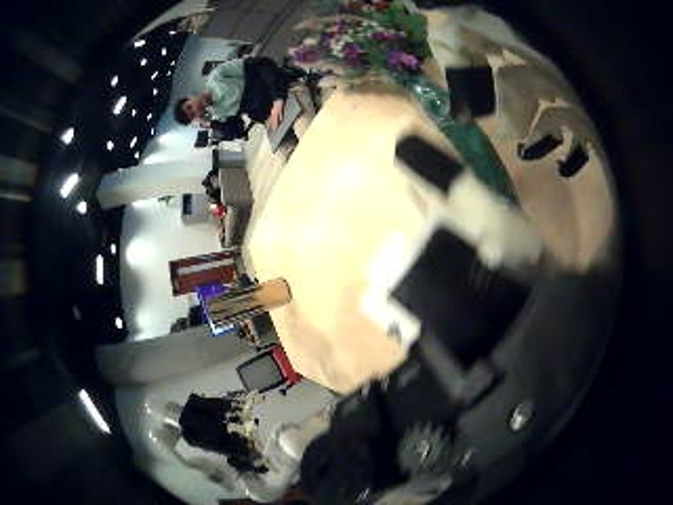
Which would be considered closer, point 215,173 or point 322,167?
point 322,167

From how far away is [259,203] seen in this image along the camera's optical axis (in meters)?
2.50

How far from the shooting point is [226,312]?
0.41 meters

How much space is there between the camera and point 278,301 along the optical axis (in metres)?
0.53

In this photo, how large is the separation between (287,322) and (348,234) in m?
0.53

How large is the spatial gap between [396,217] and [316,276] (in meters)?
0.27

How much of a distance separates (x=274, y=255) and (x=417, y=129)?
0.60 metres

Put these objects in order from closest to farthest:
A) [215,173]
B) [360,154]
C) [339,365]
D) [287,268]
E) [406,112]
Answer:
[406,112] < [360,154] < [339,365] < [287,268] < [215,173]

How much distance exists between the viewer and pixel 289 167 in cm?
44.5

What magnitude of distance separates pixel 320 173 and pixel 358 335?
39.0cm

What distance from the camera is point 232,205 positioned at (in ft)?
8.06

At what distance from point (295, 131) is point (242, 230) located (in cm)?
332.9

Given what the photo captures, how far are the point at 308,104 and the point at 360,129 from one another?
60.4 cm

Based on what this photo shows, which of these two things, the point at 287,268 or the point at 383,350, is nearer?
the point at 383,350

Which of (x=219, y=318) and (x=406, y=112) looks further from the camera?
(x=219, y=318)

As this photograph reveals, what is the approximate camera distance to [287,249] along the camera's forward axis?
52.4cm

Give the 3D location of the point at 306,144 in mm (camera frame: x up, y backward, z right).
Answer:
(276, -372, -69)

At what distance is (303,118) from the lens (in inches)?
22.98

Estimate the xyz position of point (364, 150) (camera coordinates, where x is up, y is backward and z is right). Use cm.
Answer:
(17.9, -25.9, 6.0)

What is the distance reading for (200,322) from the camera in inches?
93.82

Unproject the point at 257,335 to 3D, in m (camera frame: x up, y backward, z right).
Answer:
(-0.807, -1.279, -0.691)

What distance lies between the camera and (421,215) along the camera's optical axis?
8.37 inches

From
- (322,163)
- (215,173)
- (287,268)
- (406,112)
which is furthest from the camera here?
(215,173)
